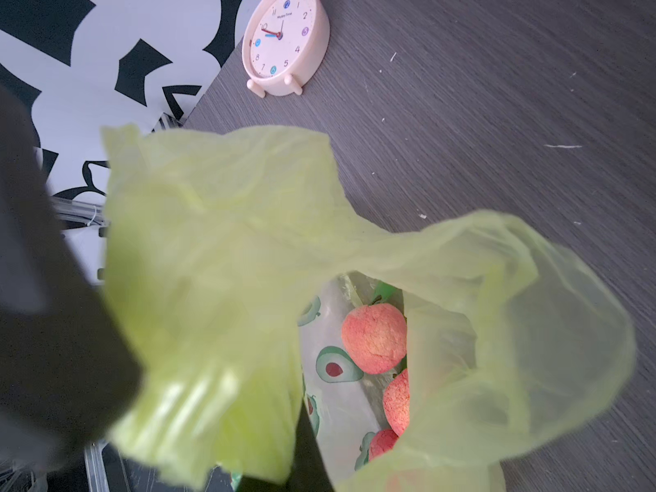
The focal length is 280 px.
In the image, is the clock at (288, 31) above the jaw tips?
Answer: Yes.
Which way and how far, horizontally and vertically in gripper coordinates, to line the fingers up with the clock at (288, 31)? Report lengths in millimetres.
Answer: It's 11mm left and 163mm up in the gripper's frame.
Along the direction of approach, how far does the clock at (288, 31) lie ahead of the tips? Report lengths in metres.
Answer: 0.376m from the fingertips.
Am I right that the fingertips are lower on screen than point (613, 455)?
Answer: No.
